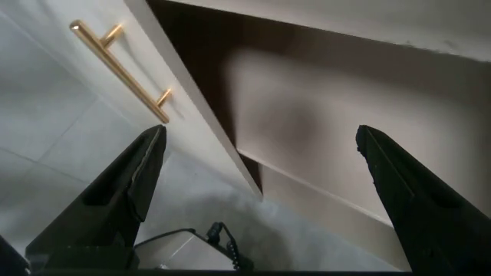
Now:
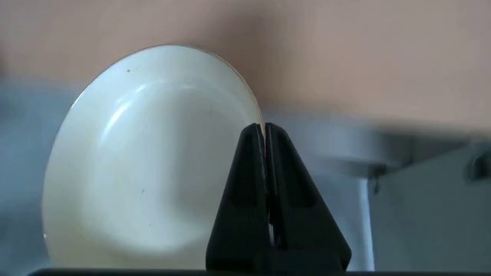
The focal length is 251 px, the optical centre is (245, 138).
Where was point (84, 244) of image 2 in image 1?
out of view
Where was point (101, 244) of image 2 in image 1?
out of view
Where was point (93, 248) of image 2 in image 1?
out of view
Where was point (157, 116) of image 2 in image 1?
out of view
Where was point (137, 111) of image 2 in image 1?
out of view
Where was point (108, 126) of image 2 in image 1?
out of view
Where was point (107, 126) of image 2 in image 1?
out of view
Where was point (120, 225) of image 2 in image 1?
out of view
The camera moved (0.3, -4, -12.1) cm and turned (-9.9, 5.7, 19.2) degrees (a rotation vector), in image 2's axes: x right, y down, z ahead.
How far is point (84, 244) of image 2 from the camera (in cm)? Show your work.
Match in image 1: out of view, so can't triangulate
Depth ≈ 15.9 cm
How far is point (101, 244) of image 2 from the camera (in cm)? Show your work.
Match in image 1: out of view, so can't triangulate
Depth ≈ 16.1 cm
